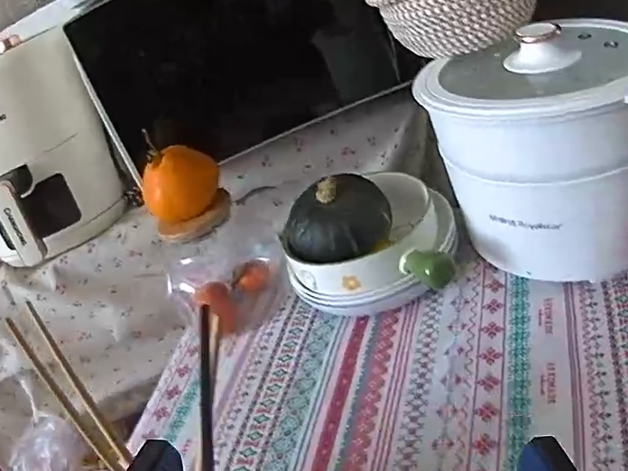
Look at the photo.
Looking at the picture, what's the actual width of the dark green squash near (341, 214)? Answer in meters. 0.101 m, roughly.
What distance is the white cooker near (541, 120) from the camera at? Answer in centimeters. Depth: 35.7 cm.
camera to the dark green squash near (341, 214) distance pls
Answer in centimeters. Looks like 49.5 cm.
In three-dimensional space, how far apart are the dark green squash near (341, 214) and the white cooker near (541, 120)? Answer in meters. It's about 0.203 m.
